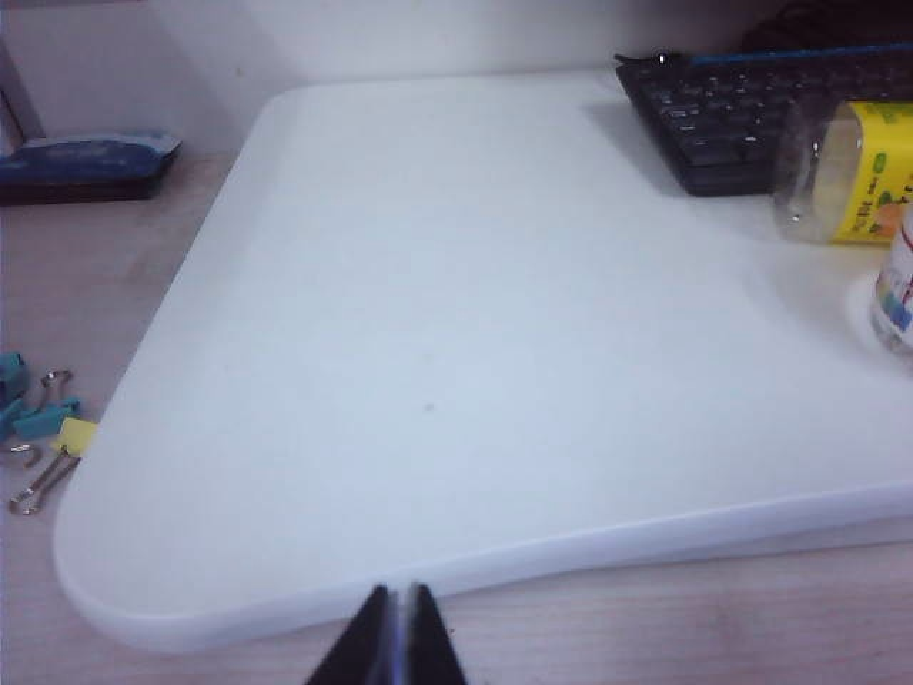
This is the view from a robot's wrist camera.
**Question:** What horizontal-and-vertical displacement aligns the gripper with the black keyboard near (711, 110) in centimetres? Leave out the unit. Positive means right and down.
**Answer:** 14.7, -1.5

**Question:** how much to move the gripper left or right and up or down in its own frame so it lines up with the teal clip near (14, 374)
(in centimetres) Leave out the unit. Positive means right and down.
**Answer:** -22.4, 9.5

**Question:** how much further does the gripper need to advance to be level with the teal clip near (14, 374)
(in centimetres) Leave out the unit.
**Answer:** 21.6

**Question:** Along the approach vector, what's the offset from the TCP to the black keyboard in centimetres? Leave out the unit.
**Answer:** 33.4

